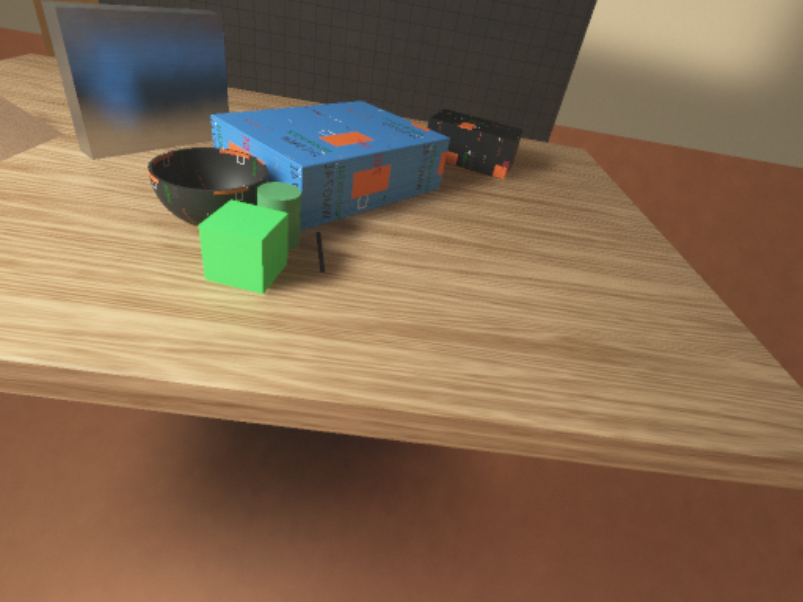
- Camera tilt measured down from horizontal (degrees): 36
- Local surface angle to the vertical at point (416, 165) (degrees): 0
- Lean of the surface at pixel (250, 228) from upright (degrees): 89
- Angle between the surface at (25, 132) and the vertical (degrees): 64
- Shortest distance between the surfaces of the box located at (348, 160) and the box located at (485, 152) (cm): 6.1
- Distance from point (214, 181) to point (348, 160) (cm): 11.7
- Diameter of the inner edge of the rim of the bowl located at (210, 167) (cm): 8.0
